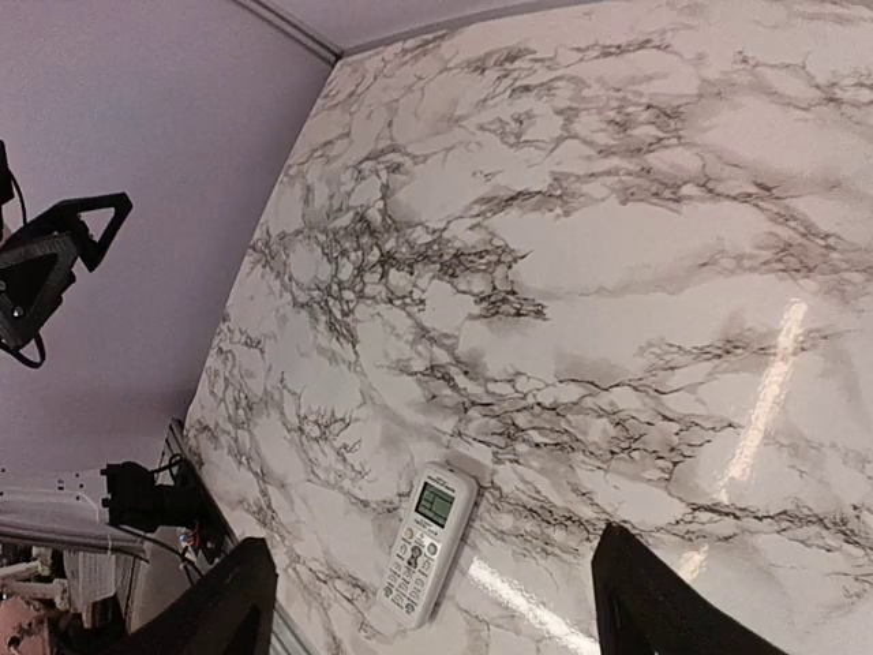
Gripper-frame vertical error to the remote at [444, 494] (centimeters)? 16.5 cm down
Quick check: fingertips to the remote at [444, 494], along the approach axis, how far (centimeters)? Roughly 17.3 cm
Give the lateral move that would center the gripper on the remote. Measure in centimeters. 1.1 cm to the right
